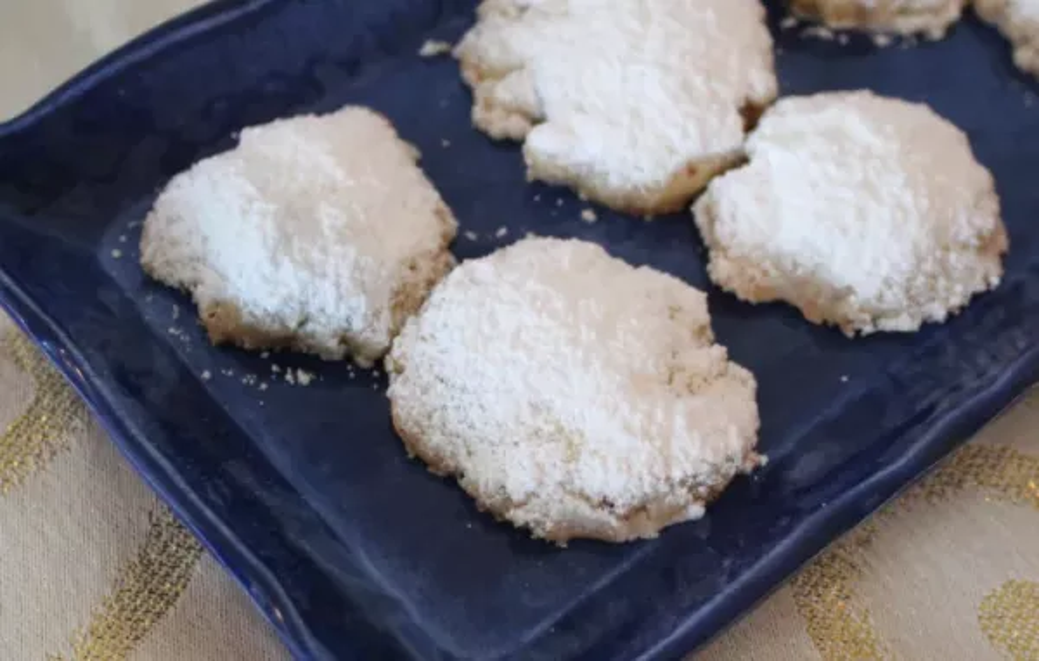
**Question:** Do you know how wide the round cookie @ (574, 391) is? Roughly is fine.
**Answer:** Approximately 59 mm

